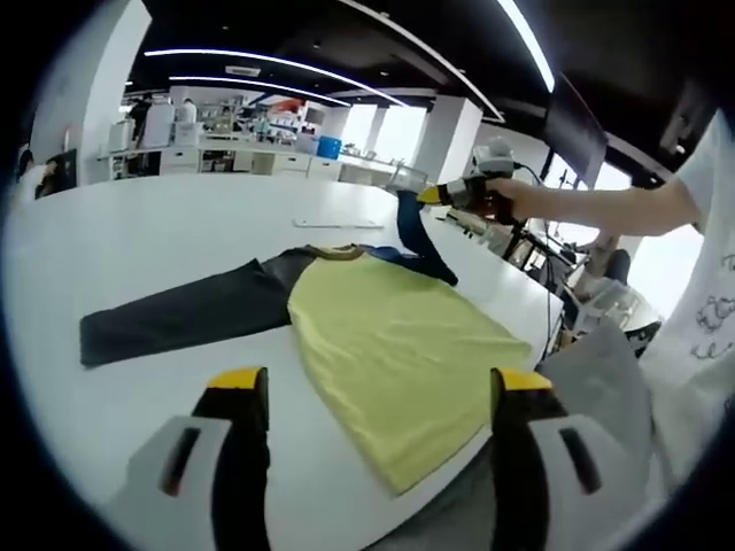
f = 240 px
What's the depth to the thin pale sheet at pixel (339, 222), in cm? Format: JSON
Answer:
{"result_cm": 68.4}
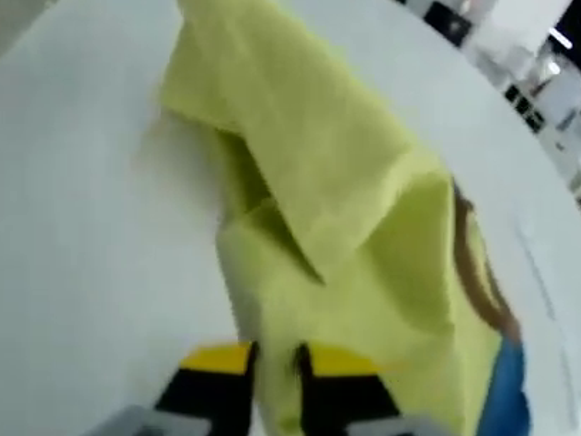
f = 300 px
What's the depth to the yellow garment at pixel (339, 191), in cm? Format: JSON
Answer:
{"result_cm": 14.0}
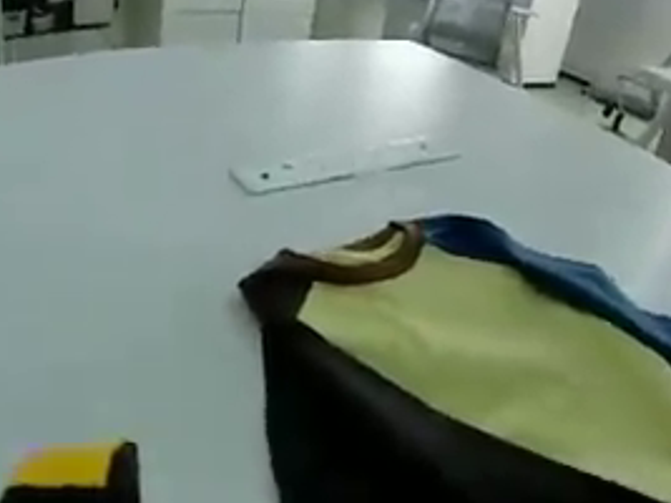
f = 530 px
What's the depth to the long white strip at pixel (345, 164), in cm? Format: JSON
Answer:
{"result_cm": 59.6}
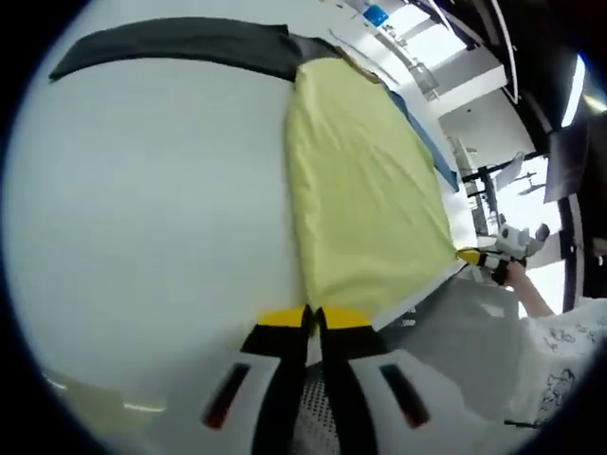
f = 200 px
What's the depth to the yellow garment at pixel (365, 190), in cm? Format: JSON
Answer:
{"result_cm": 19.8}
